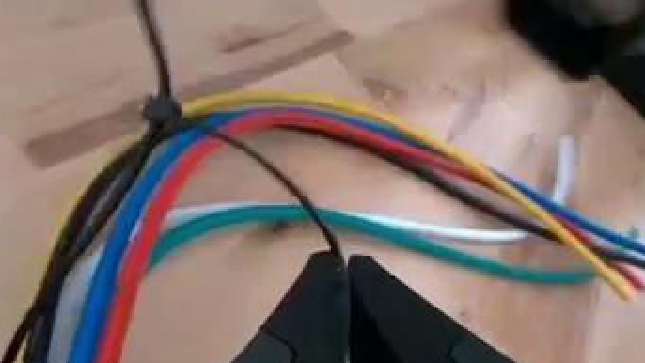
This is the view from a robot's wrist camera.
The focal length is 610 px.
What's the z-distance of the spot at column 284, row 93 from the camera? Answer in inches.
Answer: 9.9
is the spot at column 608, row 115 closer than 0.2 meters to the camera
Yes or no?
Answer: no
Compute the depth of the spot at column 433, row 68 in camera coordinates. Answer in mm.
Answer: 349
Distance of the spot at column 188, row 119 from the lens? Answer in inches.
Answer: 7.9
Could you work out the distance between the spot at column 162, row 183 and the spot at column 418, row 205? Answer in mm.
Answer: 124
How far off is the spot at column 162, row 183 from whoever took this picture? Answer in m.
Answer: 0.166
